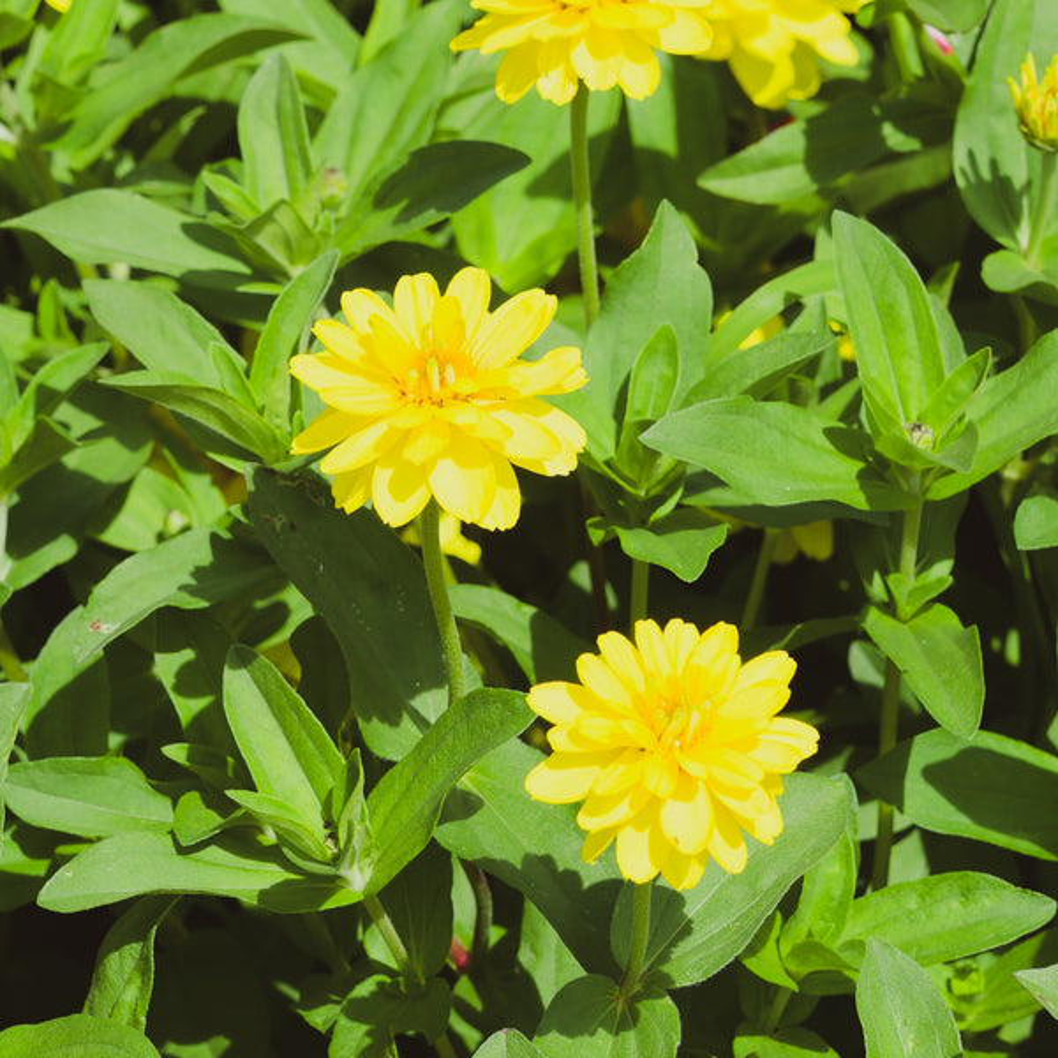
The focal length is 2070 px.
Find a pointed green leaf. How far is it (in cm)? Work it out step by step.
Position in the image: (358, 602)
Endpoints: (260, 468), (425, 725)
Span in the image = √((425 − 260)² + (725 − 468)²) = 305 px
Physical span ≈ 6.0 cm
Distance from the camera = focal length × physical span / span in the image = 2070 × 6.0 / 305 = 40.7 cm
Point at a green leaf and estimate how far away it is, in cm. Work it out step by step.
Position in the image: (189, 873)
Endpoints: (55, 873), (358, 898)
Span in the image = √((358 − 55)² + (898 − 873)²) = 304 px
Physical span ≈ 5.5 cm
Distance from the camera = focal length × physical span / span in the image = 2070 × 5.5 / 304 = 37.5 cm
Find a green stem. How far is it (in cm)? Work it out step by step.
Position in the image: (893, 690)
Endpoints: (875, 891), (917, 478)
Span in the image = √((917 − 875)² + (891 − 478)²) = 415 px
Physical span ≈ 8.5 cm
Distance from the camera = focal length × physical span / span in the image = 2070 × 8.5 / 415 = 42.4 cm
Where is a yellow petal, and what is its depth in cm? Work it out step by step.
Position in the image: (565, 776)
Endpoints: (528, 790), (612, 757)
Span in the image = √((612 − 528)² + (790 − 757)²) = 90 px
Physical span ≈ 1.4 cm
Distance from the camera = focal length × physical span / span in the image = 2070 × 1.4 / 90 = 32.2 cm
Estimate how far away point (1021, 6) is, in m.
0.472
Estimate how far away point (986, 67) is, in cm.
47.2
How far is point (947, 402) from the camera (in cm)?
40.1
